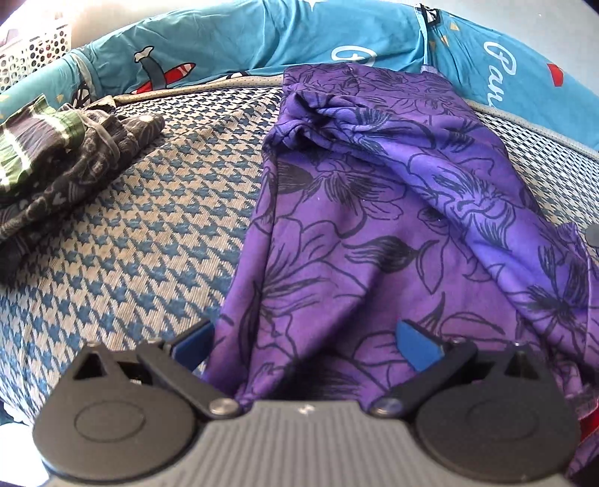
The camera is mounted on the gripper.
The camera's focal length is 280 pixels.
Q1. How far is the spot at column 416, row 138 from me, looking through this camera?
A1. 19.9 centimetres

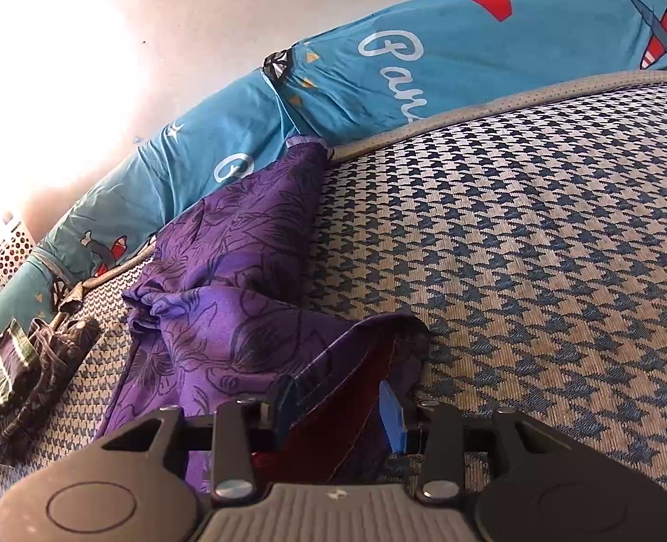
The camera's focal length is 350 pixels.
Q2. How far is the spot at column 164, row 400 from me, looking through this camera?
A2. 26.9 centimetres

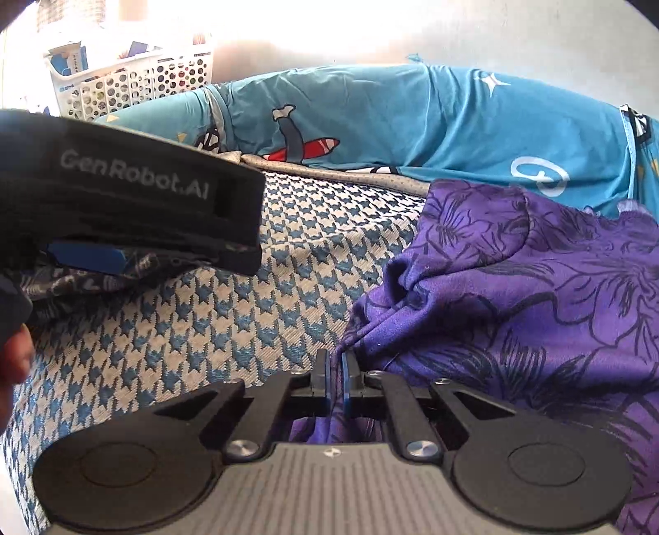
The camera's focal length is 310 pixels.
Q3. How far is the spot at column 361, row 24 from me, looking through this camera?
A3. 38.4 centimetres

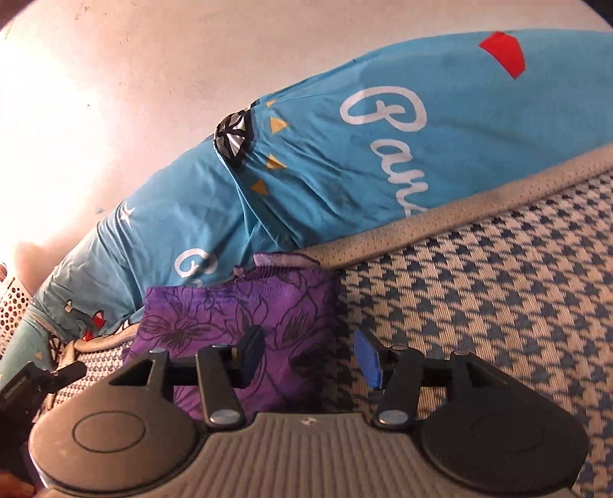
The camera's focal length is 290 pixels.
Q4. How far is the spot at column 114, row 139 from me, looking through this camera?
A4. 34.3 centimetres

